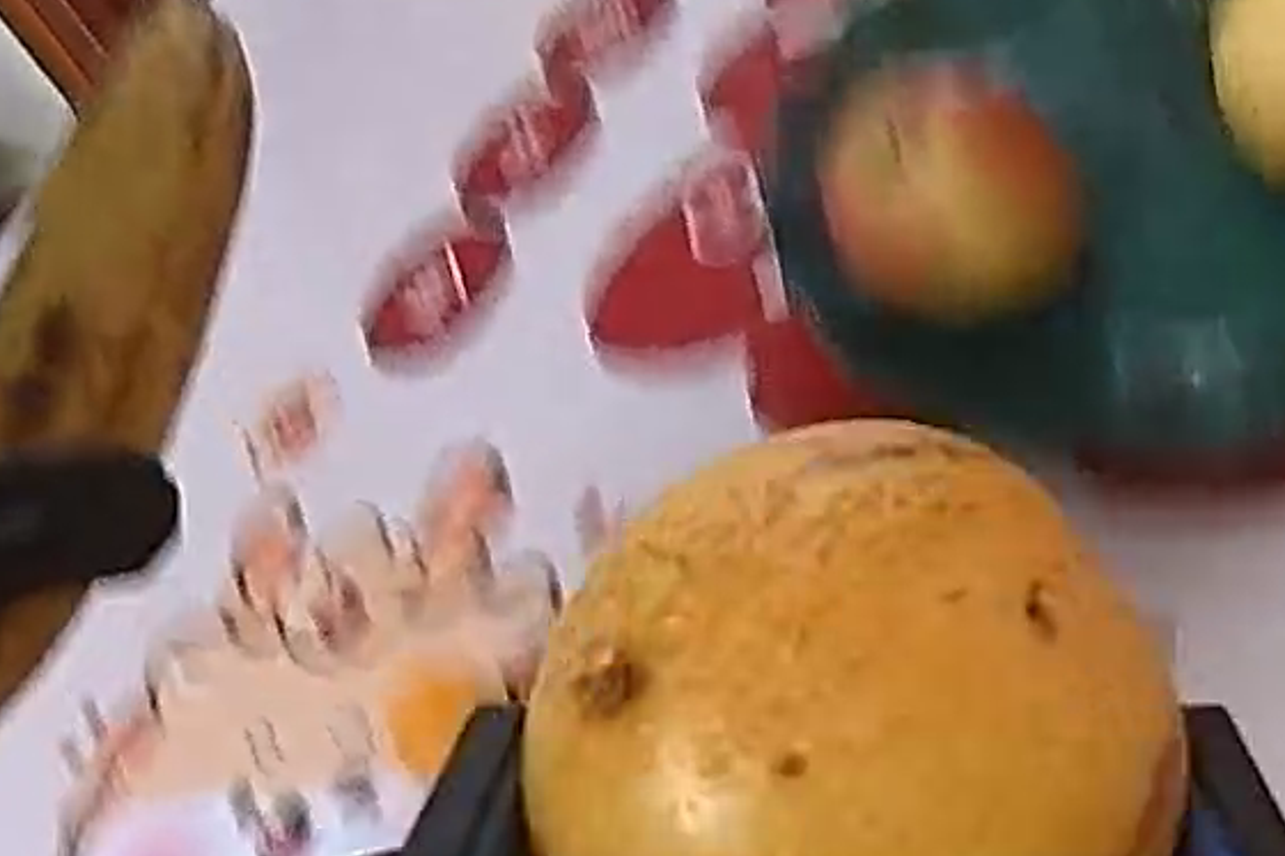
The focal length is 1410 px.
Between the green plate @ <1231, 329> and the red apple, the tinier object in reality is the red apple.
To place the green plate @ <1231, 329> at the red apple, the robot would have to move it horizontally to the left in the image.
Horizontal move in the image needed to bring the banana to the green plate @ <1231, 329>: right.
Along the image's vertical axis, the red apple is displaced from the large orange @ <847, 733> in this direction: up.
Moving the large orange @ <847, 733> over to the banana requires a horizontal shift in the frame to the left.
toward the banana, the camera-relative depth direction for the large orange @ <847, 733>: farther
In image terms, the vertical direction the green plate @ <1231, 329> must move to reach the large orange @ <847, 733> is down.
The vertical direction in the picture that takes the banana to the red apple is up.
